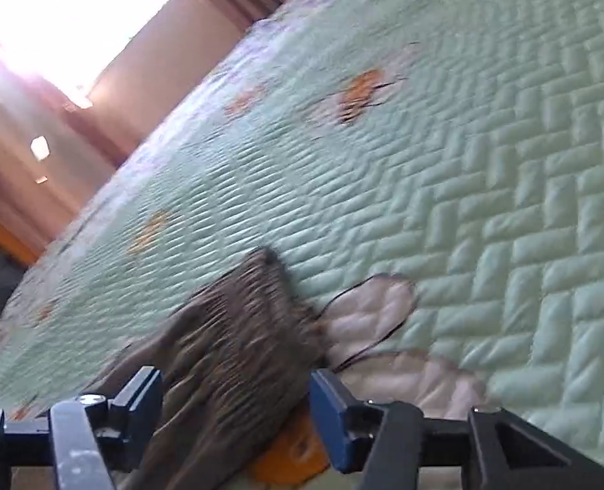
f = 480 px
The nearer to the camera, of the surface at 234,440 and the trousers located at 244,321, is the surface at 234,440.
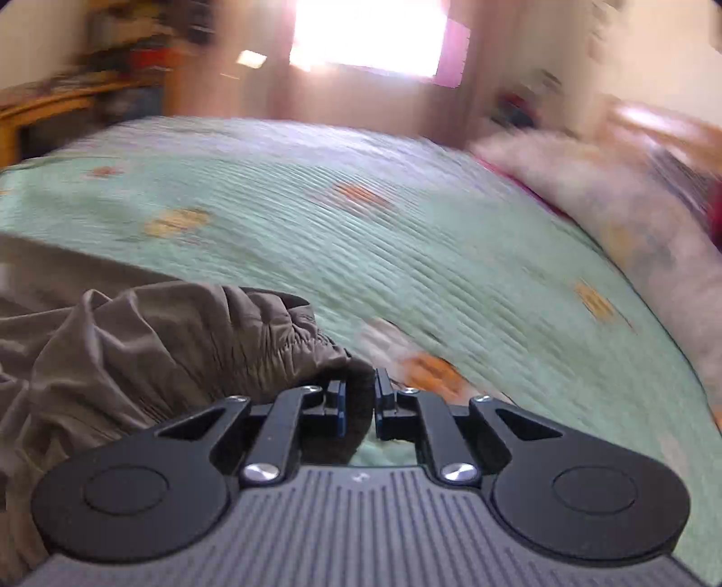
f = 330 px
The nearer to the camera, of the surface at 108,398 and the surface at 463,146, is the surface at 108,398.
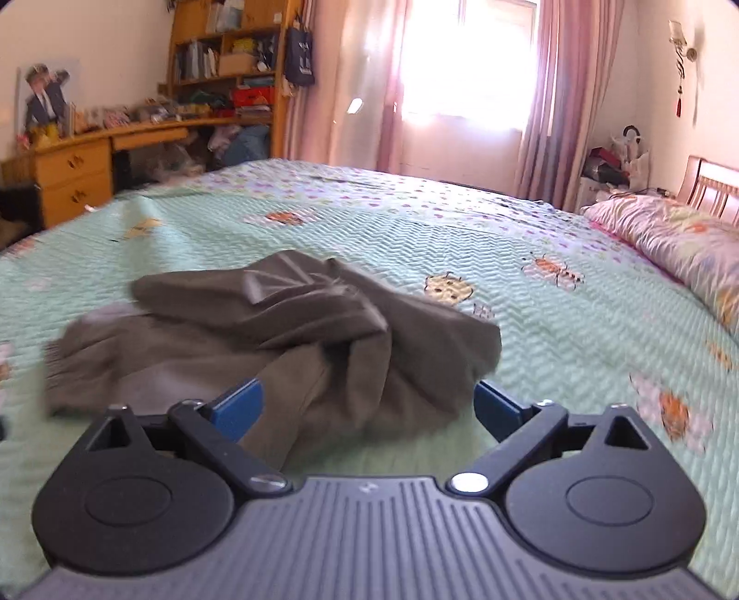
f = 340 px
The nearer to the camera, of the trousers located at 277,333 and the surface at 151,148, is the trousers located at 277,333.
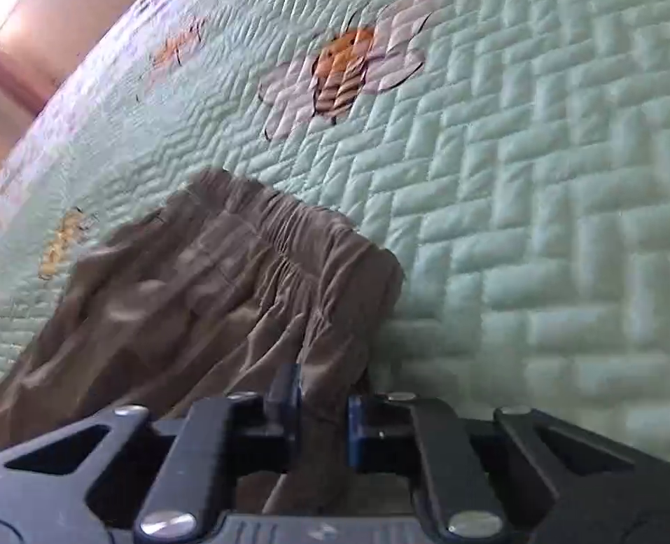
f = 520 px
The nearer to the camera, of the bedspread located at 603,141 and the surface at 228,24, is the bedspread located at 603,141.
